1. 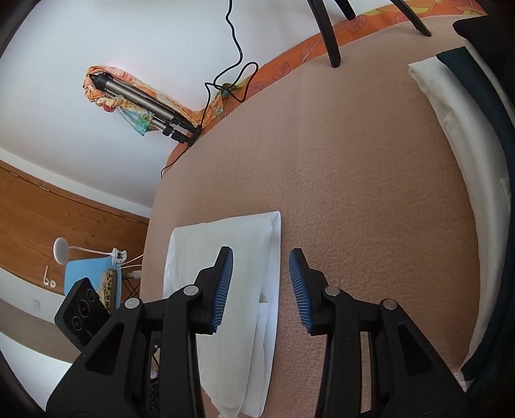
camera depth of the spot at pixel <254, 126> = 250mm
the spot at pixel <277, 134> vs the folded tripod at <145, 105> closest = The spot at pixel <277, 134>
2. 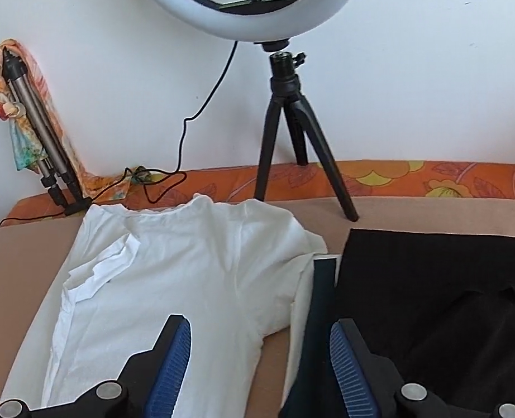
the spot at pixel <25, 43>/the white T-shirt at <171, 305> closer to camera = The white T-shirt at <171, 305>
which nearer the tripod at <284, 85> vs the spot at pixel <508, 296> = The spot at pixel <508, 296>
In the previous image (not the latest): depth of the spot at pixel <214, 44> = 263mm
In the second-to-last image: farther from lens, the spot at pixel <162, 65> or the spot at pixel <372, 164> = The spot at pixel <162, 65>
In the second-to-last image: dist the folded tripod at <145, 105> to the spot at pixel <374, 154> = 446mm
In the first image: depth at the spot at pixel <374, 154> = 122mm
